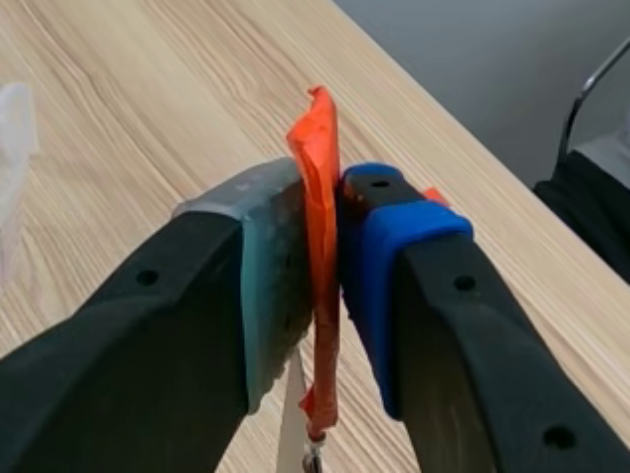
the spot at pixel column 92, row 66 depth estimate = 56cm
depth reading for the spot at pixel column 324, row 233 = 12cm
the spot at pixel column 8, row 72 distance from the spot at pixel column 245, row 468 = 32cm
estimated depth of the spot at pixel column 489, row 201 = 55cm
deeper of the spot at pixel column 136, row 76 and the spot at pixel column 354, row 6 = The spot at pixel column 354, row 6
